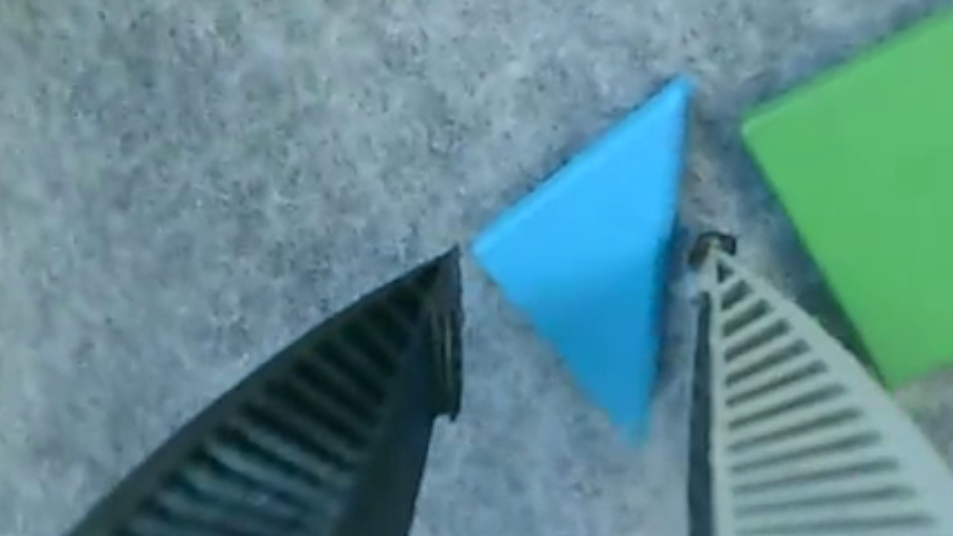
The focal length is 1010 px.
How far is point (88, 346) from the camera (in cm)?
17.5
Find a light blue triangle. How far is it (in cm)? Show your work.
Location: (577, 254)
Edges: (480, 234), (667, 260)
Size in the image = sqrt((667 - 480)**2 + (260 - 234)**2) = 189 px
True size ~ 2.3 cm
Depth = focal length * true size / size in the image = 1010 * 2.3 / 189 = 12.3 cm
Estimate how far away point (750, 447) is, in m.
0.088
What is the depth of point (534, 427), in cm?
14.5
